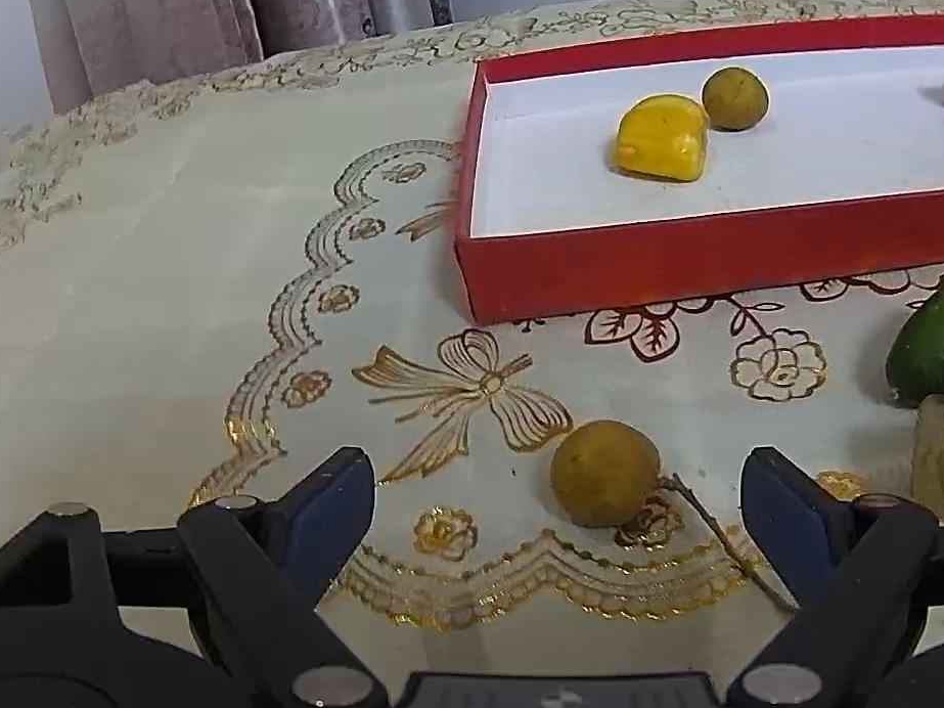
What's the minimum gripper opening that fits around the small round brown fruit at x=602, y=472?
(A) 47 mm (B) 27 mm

(B) 27 mm

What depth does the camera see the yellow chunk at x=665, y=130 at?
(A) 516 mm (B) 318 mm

(B) 318 mm

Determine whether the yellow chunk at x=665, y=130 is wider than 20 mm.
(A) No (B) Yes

(B) Yes

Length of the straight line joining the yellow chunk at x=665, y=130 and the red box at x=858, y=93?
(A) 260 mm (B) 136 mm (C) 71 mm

(B) 136 mm

